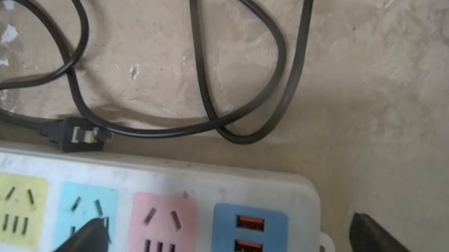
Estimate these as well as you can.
[request] Using pixel coordinates with the origin at the top-left corner, does the white power strip near 215,236 have a smaller x value than the black plug near 77,135?
[reply] no
[request] If pixels are streamed from the bottom row upward, does the white power strip near 215,236 arrive after the black plug near 77,135?
[reply] no
[request] To bring the black plug near 77,135 into the middle of the view after focusing on the white power strip near 215,236, should I tell the operator to pan right or left?
[reply] left
